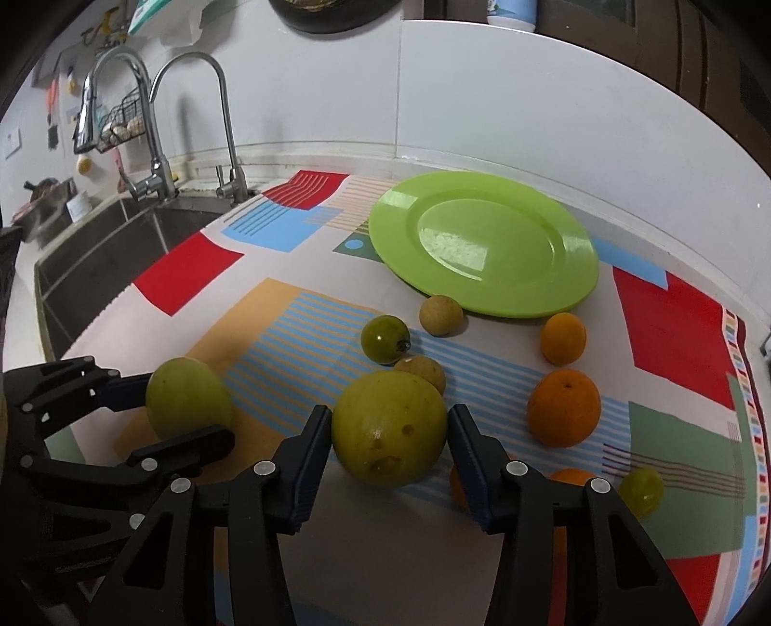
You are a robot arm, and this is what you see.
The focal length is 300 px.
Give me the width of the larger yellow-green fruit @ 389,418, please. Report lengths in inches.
About 1.7 in, judging by the image.
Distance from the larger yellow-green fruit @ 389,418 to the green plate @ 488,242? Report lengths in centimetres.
I get 21.9 cm.
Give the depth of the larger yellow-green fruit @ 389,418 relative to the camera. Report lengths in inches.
I'd estimate 4.0 in.
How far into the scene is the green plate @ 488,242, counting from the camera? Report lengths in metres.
Roughly 0.263 m from the viewpoint.
